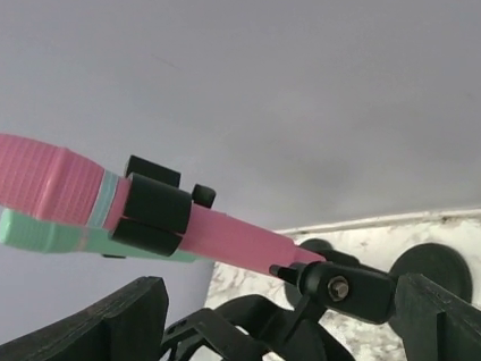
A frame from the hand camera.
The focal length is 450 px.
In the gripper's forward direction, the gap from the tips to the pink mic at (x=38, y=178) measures 0.093 m.
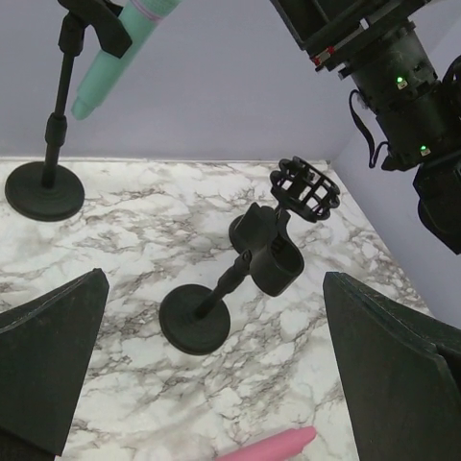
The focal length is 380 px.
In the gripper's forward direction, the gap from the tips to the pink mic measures 0.019 m.
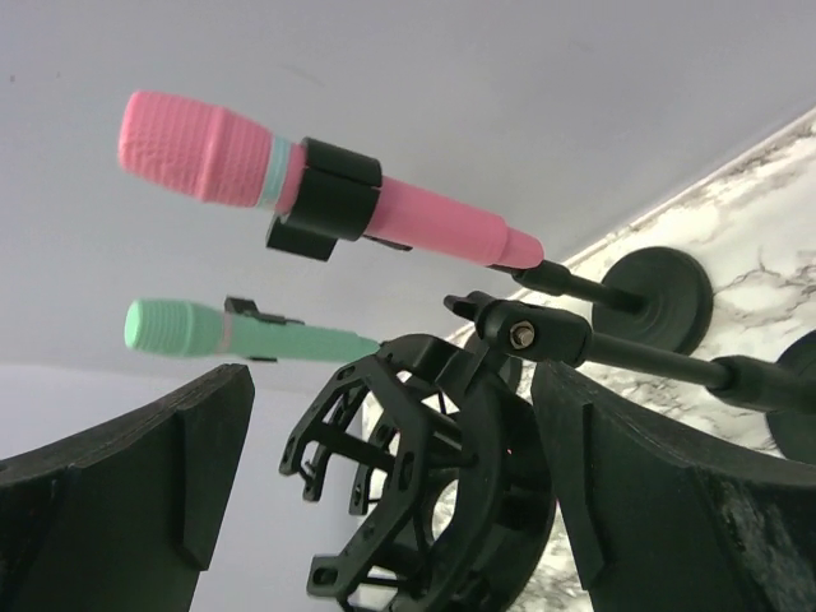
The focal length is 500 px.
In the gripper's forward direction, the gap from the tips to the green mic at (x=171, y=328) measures 0.143 m.
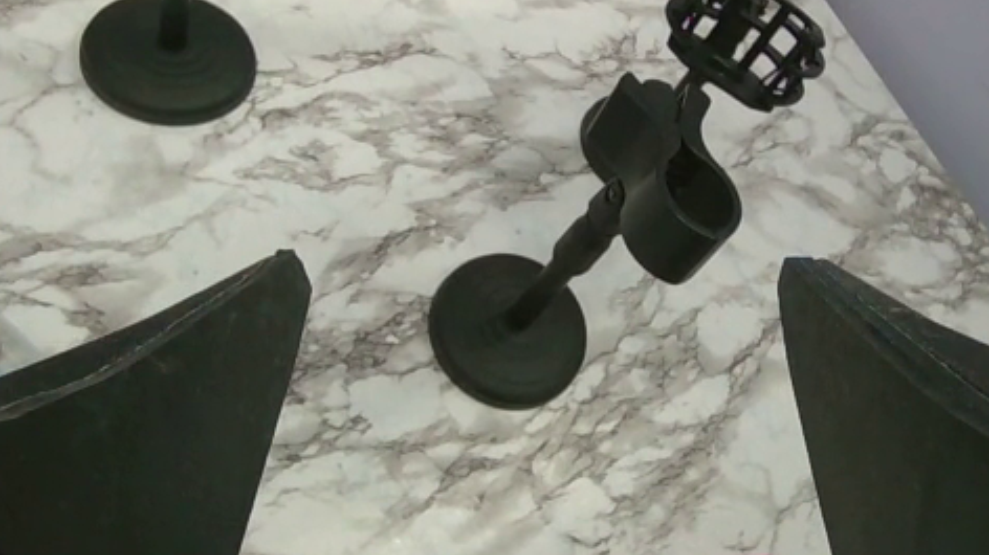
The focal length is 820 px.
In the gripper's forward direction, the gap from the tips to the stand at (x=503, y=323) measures 0.193 m.
